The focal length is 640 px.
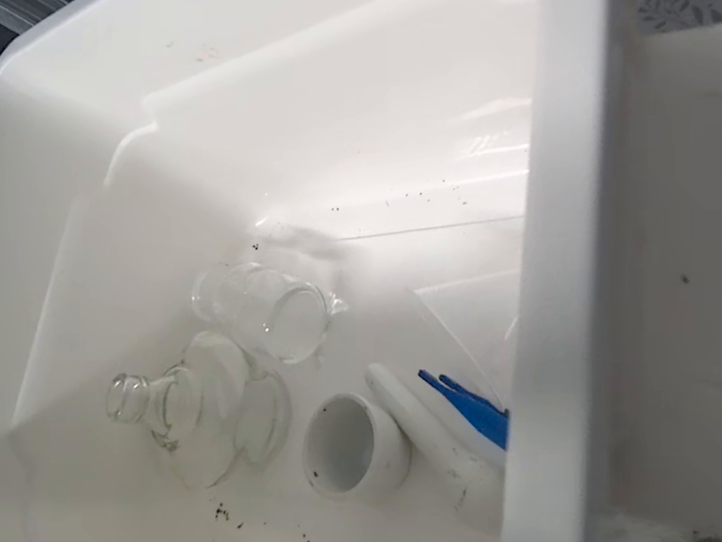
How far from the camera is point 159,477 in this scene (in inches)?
13.96

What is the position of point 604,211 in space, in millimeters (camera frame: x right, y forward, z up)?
(38, 99, 9)

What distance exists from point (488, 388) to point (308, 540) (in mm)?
124

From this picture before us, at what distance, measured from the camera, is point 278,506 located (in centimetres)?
35.4

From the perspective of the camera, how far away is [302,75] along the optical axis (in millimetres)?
289

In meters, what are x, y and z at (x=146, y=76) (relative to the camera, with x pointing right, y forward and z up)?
(-0.104, 0.313, 0.088)

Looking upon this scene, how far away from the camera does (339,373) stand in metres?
0.350

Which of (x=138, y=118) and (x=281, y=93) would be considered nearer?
(x=281, y=93)

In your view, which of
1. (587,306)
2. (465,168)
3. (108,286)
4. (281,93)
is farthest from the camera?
(108,286)

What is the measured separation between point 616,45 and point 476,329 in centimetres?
20.5

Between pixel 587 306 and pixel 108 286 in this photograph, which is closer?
pixel 587 306

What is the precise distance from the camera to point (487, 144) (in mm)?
309

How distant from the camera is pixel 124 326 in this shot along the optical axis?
14.03 inches

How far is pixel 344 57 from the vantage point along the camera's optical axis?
0.271 meters

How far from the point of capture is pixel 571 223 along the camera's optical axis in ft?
0.330

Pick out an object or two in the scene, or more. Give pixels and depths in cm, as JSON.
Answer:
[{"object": "white plastic bin", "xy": [561, 187], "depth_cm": 10.3}]

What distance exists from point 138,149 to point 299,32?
0.461 feet

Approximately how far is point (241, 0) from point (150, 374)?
200 millimetres
